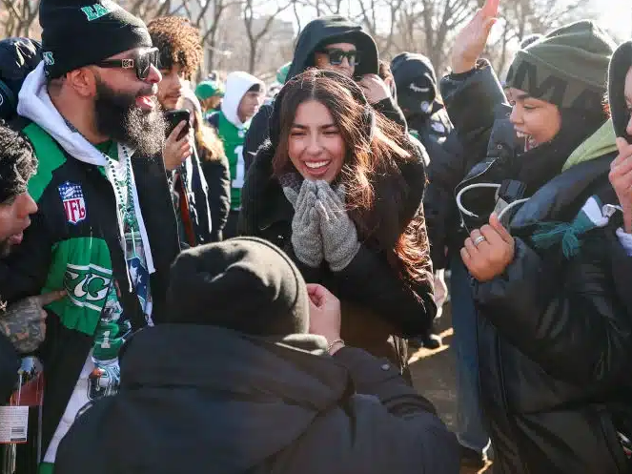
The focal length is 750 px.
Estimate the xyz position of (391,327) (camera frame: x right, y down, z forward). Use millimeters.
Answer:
(300, 363, 3022)

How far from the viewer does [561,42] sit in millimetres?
3383

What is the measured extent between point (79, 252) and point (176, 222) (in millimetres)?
594

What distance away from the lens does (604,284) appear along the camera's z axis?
2.43 m

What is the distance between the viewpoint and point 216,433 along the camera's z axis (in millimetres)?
1446

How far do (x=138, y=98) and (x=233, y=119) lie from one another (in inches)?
189

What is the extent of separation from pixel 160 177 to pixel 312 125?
0.68m

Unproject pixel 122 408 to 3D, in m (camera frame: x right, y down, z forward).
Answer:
(-0.40, 0.35, 1.52)

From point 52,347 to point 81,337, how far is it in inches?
4.1

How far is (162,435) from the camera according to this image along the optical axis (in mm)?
1452

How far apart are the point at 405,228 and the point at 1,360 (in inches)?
63.6

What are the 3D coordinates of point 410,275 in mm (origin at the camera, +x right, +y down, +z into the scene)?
(374, 152, 3003)

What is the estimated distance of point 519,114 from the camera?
3434mm

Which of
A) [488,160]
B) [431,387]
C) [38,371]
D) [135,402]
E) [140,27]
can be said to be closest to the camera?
[135,402]

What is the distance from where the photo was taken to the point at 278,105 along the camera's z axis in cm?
309

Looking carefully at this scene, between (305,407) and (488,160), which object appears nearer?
(305,407)

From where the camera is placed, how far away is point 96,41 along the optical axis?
9.27ft

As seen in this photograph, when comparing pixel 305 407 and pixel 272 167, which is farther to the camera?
pixel 272 167

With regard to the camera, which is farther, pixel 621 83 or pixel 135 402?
pixel 621 83

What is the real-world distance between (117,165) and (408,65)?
3.41 m

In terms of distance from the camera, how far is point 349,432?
158cm

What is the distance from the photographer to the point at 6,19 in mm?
20436

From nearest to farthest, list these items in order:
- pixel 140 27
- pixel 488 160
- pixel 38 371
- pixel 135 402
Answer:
pixel 135 402 → pixel 38 371 → pixel 140 27 → pixel 488 160
